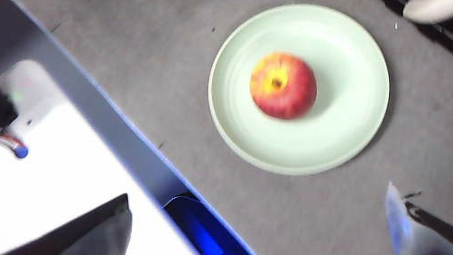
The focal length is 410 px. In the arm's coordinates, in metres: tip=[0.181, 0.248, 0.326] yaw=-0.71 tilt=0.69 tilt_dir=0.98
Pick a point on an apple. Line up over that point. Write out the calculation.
Apple: at (282, 84)
Spot straight below the gripper: (288, 241)
Offset right in the picture ≈ -0.002 m
Offset up in the picture ≈ 0.148 m
Picture right, in the arm's axes = (cos(yaw), sin(yaw)) = (cos(-0.71), sin(-0.71)) = (0.758, -0.652)
Picture up, in the arm's axes = (-sin(yaw), cos(yaw)) = (0.652, 0.758)
Move = offset right * picture right + offset up * picture up = -0.002 * (0.758, -0.652) + 0.148 * (0.652, 0.758) = (0.095, 0.113) m
Target = tip + move = (0.181, 0.248) + (0.095, 0.113) = (0.276, 0.361) m
Distance to move = sqrt(0.095^2 + 0.113^2) = 0.148 m
Lined up already (within 0.02 m)? 0.148 >= 0.02, so no
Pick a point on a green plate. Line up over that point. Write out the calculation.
Green plate: at (314, 143)
Spot straight below the gripper: (288, 241)
Offset right in the picture ≈ 0.030 m
Offset up in the picture ≈ 0.105 m
Picture right, in the arm's axes = (cos(yaw), sin(yaw)) = (cos(-0.71), sin(-0.71)) = (0.758, -0.652)
Picture up, in the arm's axes = (-sin(yaw), cos(yaw)) = (0.652, 0.758)
Move = offset right * picture right + offset up * picture up = 0.030 * (0.758, -0.652) + 0.105 * (0.652, 0.758) = (0.091, 0.060) m
Target = tip + move = (0.181, 0.248) + (0.091, 0.060) = (0.272, 0.308) m
Distance to move = sqrt(0.091^2 + 0.060^2) = 0.109 m
Lined up already (within 0.02 m)? 0.109 >= 0.02, so no
